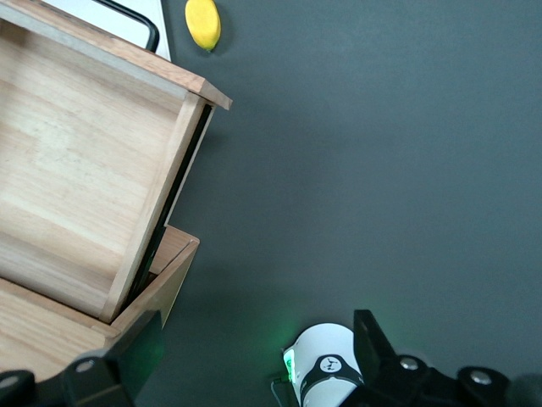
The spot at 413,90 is 0.0 cm above the work surface.
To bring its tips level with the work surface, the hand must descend 48.2 cm.
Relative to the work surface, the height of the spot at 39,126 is 23.3 cm.
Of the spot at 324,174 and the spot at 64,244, the spot at 324,174 is lower.
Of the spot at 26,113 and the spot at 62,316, the spot at 62,316 is higher.
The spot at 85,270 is 25.2 cm above the work surface.
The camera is 62.0 cm above the work surface.
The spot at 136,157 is 23.8 cm above the work surface.
